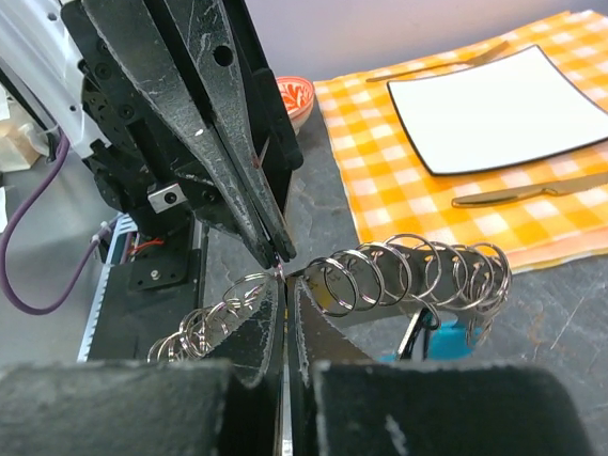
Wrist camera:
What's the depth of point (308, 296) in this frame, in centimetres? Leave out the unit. 12.7
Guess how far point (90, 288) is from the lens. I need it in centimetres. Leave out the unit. 49.7
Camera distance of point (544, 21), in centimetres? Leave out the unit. 67.5
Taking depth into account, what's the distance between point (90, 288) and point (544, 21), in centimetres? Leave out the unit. 78.2
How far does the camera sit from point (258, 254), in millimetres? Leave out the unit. 138
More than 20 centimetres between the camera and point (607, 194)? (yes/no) Yes
